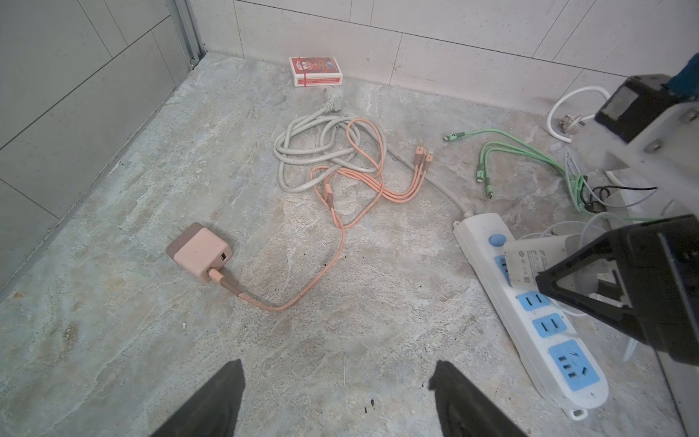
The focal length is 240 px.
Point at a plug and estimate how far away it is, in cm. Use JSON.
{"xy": [535, 261], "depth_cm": 23.1}
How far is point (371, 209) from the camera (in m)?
0.325
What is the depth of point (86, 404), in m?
0.198
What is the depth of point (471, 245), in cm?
29.1
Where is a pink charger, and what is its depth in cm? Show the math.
Pixel: (198, 252)
Edge pixels: (181, 233), (218, 269)
Size in the image = sqrt((218 - 181)**2 + (269 - 233)**2) = 52 px
True size ~ 5.1 cm
Distance from the camera = focal length * true size / size in the image = 240 * 5.1 / 52 = 23.5 cm
